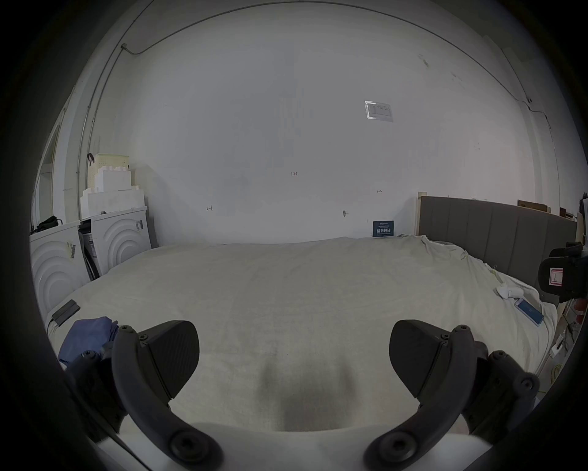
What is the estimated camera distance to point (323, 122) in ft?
3.358

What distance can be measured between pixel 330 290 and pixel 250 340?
0.948 feet

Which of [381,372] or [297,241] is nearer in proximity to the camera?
[381,372]

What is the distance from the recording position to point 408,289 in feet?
1.531

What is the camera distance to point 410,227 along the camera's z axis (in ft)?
3.812

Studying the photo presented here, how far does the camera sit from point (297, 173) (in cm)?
111.1

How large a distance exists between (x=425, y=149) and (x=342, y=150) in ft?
2.402

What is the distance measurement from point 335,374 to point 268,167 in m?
1.148

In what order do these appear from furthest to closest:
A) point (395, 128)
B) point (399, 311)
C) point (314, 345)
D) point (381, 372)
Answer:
point (395, 128), point (399, 311), point (314, 345), point (381, 372)

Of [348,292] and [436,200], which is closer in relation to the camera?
[348,292]

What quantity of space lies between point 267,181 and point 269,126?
0.403 m

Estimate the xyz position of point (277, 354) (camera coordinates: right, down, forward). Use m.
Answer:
(-0.033, 0.238, 0.296)

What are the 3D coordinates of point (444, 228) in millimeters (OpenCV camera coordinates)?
(880, -47, 773)

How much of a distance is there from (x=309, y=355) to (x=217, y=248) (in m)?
0.913

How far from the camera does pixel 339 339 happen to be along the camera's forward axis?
0.328 m

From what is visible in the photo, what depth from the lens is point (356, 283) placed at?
0.551 meters

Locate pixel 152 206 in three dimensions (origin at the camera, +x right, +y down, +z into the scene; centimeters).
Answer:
(-124.5, -26.1, 118.3)

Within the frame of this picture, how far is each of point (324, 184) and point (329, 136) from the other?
1.125ft

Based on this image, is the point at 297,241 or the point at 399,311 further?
the point at 297,241

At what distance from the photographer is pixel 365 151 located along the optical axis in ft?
3.478

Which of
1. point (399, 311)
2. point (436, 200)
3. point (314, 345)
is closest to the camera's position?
point (314, 345)

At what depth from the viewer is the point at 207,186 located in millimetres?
1144

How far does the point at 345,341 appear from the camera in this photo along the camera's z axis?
0.321m
